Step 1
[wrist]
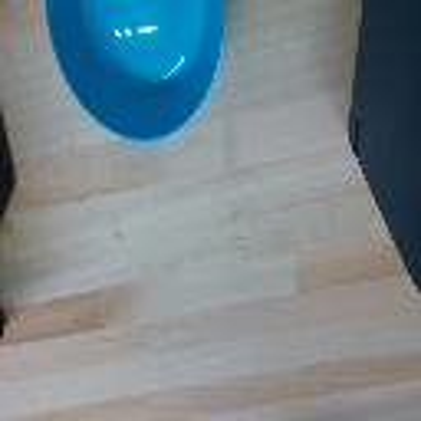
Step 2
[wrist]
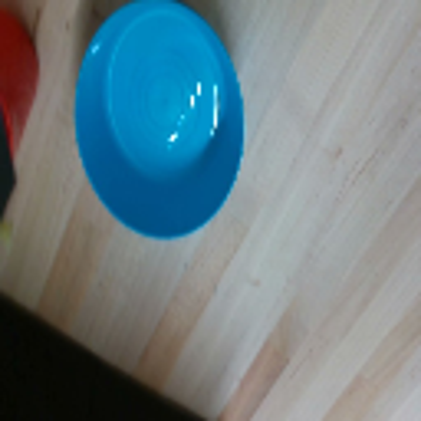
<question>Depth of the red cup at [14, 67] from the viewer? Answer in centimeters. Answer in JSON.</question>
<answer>{"answer_cm": 30.1}</answer>
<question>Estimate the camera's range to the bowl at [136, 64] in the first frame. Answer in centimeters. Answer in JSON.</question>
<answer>{"answer_cm": 32.8}</answer>
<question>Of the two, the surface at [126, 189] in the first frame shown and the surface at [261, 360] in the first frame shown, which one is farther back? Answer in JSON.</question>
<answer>{"answer": "surface at [261, 360] in the first frame shown"}</answer>
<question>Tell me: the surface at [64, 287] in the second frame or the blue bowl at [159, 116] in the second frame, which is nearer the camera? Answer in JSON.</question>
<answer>{"answer": "blue bowl at [159, 116] in the second frame"}</answer>
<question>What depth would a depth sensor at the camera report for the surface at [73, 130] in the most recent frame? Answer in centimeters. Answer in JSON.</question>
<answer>{"answer_cm": 34.1}</answer>
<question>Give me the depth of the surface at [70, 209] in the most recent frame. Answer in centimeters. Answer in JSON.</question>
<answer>{"answer_cm": 36.7}</answer>
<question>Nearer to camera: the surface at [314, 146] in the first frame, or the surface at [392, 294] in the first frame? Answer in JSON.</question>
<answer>{"answer": "surface at [314, 146] in the first frame"}</answer>
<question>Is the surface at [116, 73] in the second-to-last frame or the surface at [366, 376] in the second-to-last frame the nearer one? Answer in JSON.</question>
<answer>{"answer": "surface at [116, 73] in the second-to-last frame"}</answer>
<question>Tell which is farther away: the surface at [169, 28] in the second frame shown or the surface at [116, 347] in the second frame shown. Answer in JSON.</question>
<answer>{"answer": "surface at [116, 347] in the second frame shown"}</answer>
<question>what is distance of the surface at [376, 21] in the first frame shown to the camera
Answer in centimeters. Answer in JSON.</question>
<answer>{"answer_cm": 28.9}</answer>
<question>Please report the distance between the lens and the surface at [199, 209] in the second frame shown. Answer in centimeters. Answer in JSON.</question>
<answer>{"answer_cm": 33.1}</answer>
